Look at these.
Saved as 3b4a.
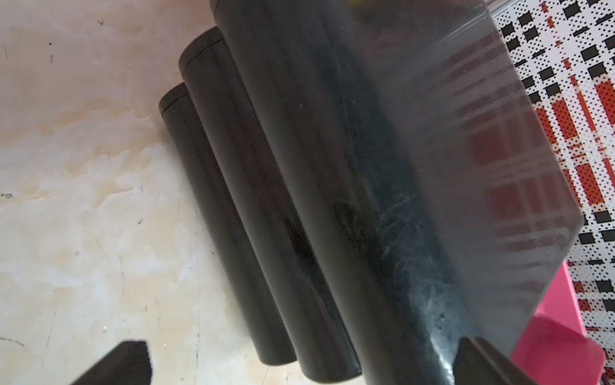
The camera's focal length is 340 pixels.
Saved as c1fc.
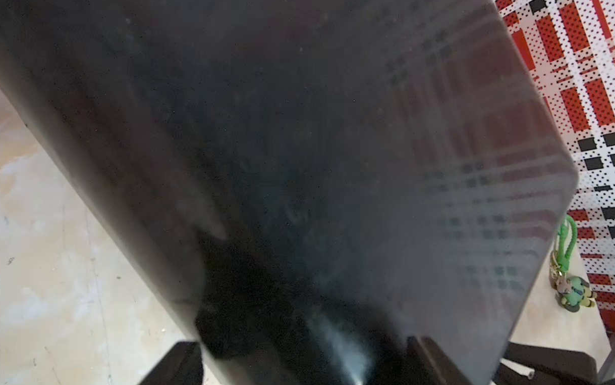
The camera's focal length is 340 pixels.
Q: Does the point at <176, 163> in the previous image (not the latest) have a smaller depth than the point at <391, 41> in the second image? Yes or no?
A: no
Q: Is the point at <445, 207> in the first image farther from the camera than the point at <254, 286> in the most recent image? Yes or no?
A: yes
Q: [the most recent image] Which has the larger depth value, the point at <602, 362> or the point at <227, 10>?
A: point at <602, 362>
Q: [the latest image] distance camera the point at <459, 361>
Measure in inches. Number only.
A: 4.3
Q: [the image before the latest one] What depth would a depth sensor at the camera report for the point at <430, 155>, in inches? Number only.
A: 5.9
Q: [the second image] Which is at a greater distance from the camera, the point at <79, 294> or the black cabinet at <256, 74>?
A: point at <79, 294>
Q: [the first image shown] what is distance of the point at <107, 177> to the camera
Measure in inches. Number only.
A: 9.4
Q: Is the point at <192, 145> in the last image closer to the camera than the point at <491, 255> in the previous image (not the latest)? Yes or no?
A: yes
